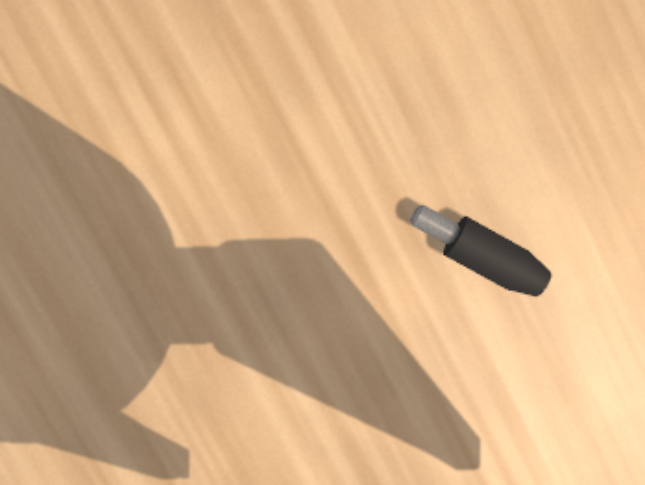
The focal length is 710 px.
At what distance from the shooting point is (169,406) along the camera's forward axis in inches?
6.74

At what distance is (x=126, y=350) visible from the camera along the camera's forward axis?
0.170m

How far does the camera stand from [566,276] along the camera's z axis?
6.87 inches

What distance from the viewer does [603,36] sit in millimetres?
173

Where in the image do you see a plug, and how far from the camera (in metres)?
(485, 252), 0.163 metres

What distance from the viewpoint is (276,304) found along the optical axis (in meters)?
0.172

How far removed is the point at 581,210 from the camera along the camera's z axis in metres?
0.174

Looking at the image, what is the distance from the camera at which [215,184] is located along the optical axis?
0.170 m

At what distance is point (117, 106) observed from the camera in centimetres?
16.9
